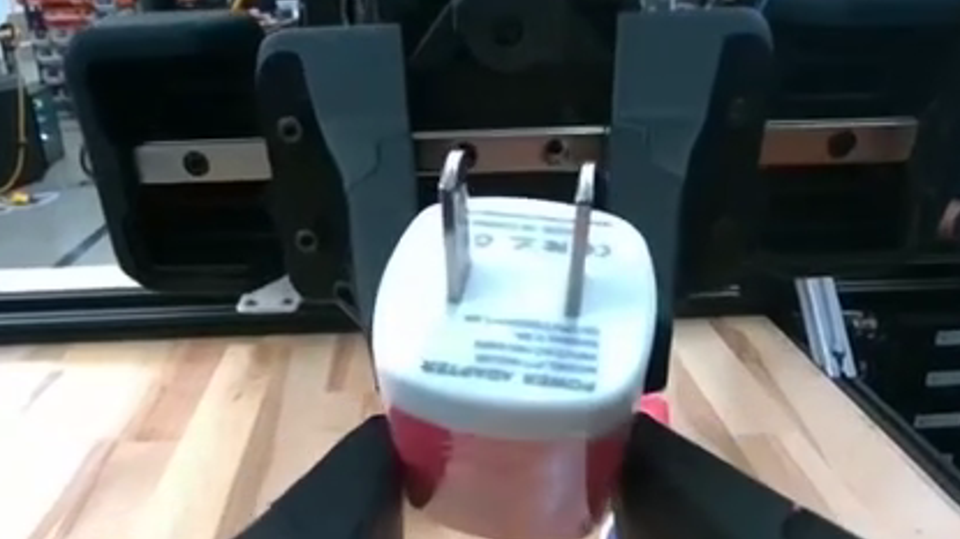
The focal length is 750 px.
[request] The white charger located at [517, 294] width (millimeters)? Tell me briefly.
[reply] The span of the white charger located at [517, 294] from edge to edge is 30 millimeters.
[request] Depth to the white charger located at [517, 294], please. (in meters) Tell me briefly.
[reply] Looking through the camera, the white charger located at [517, 294] is about 0.083 meters away.
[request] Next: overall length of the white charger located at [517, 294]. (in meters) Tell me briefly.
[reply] The actual length of the white charger located at [517, 294] is close to 0.043 meters.
